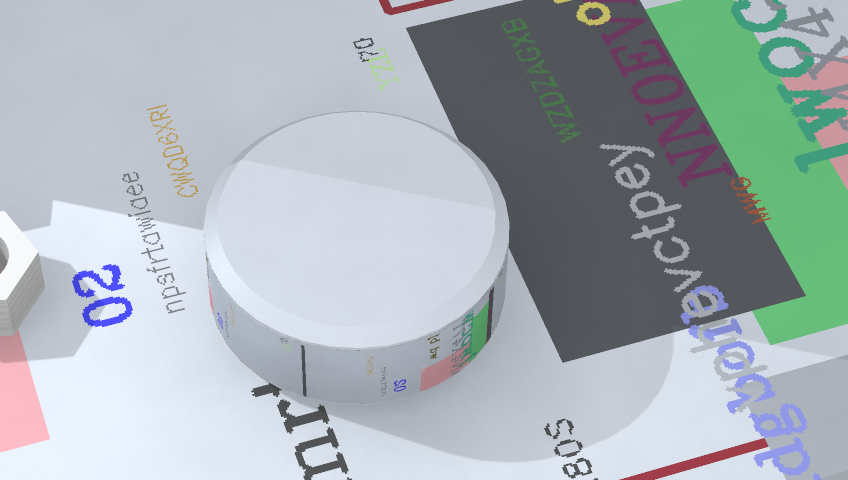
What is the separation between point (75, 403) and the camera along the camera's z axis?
0.632m

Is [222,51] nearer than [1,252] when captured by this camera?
No

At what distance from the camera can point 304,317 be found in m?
0.609

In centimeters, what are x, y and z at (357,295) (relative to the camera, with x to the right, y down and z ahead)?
(-1.8, 1.5, 61.4)

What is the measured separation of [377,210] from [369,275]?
0.075 feet

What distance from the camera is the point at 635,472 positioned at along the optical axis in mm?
621

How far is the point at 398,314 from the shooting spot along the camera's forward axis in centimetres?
61.0

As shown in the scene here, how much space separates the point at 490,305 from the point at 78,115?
15.3 cm

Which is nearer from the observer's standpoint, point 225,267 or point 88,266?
point 225,267

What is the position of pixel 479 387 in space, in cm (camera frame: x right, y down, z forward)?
(1.6, 4.1, 63.8)

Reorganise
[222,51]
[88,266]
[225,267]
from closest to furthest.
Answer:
1. [225,267]
2. [88,266]
3. [222,51]

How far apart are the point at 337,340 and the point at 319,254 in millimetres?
28

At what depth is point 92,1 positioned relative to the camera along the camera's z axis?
73.0 cm

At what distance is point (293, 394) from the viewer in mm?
636

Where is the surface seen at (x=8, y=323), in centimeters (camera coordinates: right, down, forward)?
(-11.7, 2.4, 64.2)

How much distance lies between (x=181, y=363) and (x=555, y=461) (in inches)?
4.29

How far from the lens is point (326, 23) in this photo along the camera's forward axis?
2.380 feet

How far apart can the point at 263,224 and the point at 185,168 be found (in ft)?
0.219

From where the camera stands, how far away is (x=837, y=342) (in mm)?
650

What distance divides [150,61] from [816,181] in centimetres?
20.9

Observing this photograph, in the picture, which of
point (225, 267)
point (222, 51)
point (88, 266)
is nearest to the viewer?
point (225, 267)

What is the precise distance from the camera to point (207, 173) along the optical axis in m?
0.686

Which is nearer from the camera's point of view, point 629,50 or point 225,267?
point 225,267
